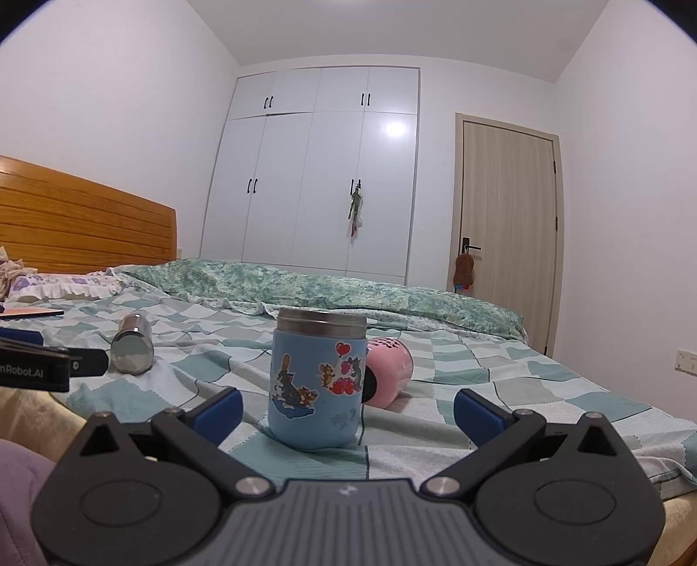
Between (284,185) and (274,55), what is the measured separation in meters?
1.424

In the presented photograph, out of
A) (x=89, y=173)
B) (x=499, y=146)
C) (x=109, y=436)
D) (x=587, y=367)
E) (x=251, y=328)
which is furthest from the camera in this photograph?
(x=499, y=146)

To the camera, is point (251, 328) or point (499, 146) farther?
point (499, 146)

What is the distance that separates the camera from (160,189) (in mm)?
1893

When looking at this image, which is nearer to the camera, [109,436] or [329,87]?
[109,436]

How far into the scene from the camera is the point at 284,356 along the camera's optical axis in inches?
9.71

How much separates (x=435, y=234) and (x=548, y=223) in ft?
3.077

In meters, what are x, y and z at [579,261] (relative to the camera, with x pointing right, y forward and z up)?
(1.648, 1.898, 0.370)

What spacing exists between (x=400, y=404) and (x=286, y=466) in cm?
19.8

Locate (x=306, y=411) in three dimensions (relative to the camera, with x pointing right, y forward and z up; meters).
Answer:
(-0.034, 0.238, -0.075)

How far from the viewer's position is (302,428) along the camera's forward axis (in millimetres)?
239

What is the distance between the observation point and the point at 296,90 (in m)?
2.331

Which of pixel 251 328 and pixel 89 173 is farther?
pixel 89 173

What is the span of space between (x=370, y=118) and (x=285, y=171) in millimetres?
811

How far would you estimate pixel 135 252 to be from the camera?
167.0 cm

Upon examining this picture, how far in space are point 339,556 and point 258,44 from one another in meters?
3.312

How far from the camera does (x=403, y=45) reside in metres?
2.047

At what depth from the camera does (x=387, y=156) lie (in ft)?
7.421

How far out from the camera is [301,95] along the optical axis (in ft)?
7.640

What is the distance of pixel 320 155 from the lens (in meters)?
2.335

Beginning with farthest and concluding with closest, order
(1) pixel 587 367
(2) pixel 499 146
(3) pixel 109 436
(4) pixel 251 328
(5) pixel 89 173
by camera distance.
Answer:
(2) pixel 499 146
(1) pixel 587 367
(5) pixel 89 173
(4) pixel 251 328
(3) pixel 109 436

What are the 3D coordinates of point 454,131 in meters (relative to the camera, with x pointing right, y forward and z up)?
(0.813, 2.174, 1.435)

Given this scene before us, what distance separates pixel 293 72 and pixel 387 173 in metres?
1.404
